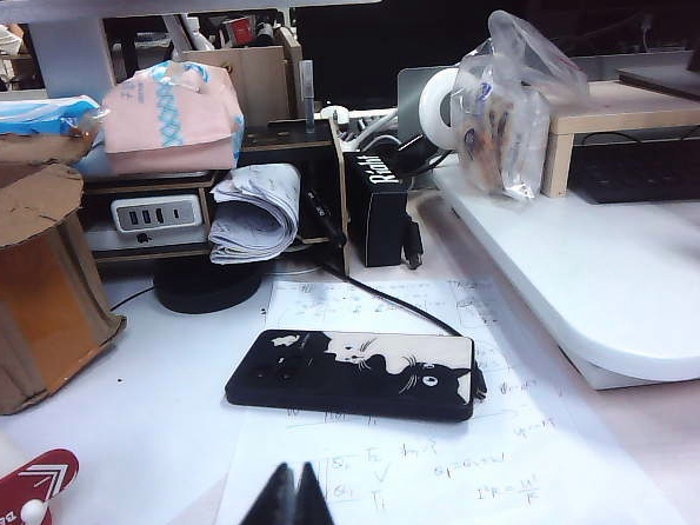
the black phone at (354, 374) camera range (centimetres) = 37.0
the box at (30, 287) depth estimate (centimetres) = 35.8
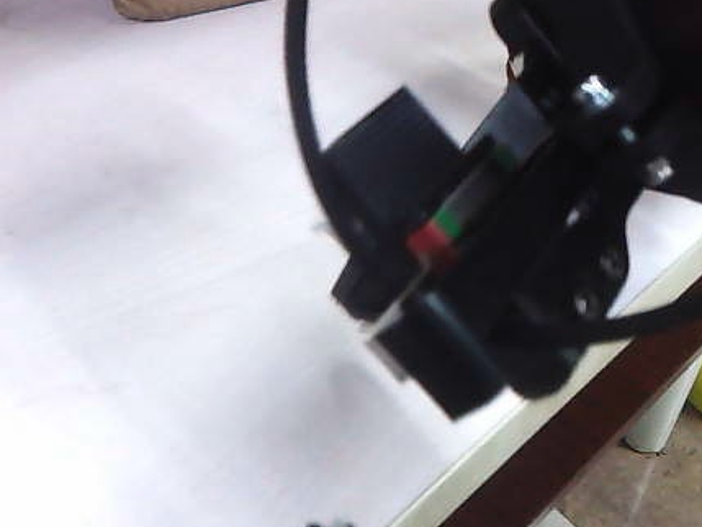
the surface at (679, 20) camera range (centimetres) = 11.5
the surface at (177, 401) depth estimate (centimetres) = 20.5
